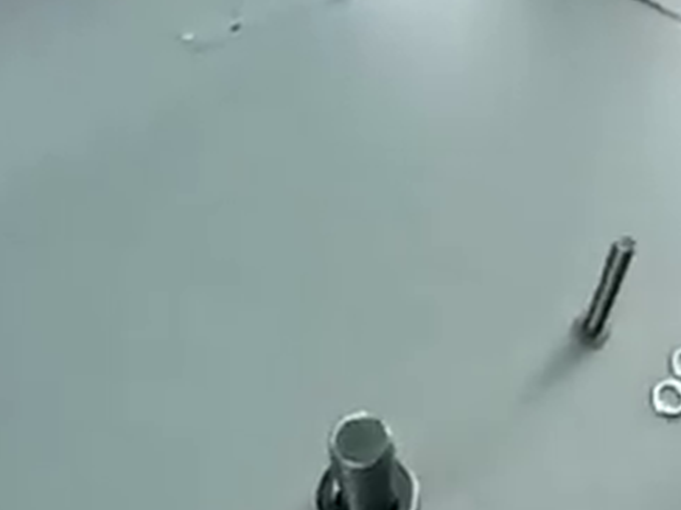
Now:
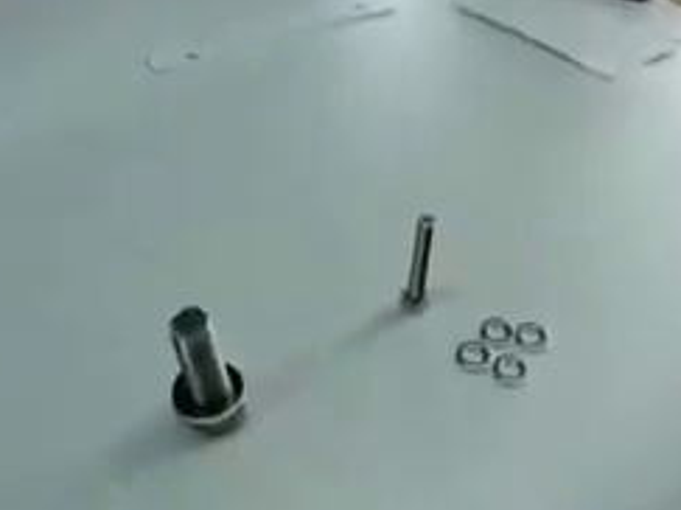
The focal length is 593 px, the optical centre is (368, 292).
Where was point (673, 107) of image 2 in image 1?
out of view
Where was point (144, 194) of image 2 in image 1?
[213, 211]
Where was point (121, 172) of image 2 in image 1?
[178, 183]
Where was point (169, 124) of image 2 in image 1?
[226, 115]
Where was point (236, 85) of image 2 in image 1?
[298, 60]
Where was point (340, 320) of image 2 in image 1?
[506, 368]
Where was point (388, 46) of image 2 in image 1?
[463, 1]
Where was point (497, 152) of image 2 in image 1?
[625, 126]
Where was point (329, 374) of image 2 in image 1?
[507, 444]
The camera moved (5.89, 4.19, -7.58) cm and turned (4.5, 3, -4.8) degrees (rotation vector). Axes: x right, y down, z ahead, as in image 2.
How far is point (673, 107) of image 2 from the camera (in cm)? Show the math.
Same point in image 1: out of view, so can't triangulate
Depth ≈ 53.9 cm
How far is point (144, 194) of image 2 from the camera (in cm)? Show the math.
Same point in image 1: (213, 211)
Lens distortion: too large to triangulate
Depth ≈ 40.1 cm
